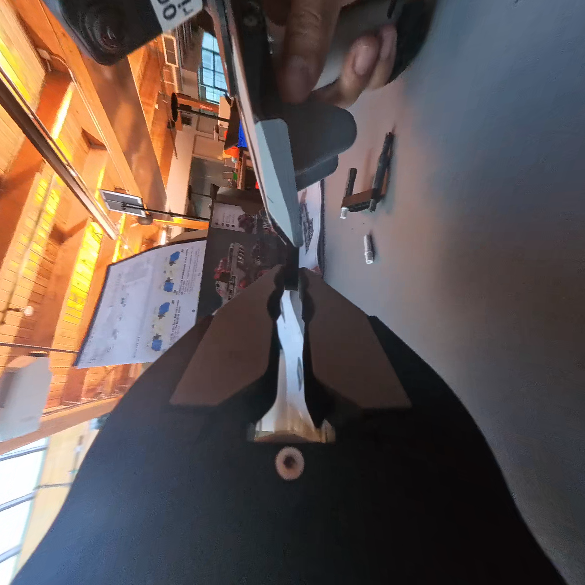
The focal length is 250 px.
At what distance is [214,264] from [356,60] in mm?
314

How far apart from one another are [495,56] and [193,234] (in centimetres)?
60.4

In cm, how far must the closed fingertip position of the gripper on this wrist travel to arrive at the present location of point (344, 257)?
9.0

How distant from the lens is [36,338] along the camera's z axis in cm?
352.0

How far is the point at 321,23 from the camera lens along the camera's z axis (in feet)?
0.37

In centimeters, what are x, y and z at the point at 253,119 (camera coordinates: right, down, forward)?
(-1.9, -8.2, 11.6)

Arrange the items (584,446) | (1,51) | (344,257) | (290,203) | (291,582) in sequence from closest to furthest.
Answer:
(291,582), (584,446), (290,203), (344,257), (1,51)

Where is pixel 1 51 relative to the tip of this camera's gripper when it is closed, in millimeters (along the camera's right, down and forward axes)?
(-3242, -2673, 2587)

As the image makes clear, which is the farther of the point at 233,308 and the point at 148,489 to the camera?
the point at 233,308

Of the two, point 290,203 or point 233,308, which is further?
point 290,203

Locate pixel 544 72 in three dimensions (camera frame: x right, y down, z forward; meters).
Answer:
(0.092, -0.081, 0.090)

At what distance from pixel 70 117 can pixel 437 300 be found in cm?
602.3

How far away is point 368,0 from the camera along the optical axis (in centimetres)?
13.7

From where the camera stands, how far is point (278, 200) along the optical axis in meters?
0.13

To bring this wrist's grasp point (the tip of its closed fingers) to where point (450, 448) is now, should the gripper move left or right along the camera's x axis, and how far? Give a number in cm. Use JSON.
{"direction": "right", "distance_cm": 3.6}

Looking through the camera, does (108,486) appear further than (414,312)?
No

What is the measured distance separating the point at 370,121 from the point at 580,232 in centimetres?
17.9

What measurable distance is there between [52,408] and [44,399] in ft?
6.22

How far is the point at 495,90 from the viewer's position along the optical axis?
0.11m

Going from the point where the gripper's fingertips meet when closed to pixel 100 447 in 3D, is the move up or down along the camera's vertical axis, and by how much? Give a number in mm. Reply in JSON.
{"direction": "down", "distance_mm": 50}

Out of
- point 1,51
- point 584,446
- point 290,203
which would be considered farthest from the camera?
point 1,51

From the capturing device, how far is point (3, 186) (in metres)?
2.89

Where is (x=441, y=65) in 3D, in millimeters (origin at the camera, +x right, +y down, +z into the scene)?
(83, -127, 137)

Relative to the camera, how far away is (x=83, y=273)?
15.279 feet

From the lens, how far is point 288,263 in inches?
5.61

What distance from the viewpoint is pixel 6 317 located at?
3079mm

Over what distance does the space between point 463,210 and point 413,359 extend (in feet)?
0.27
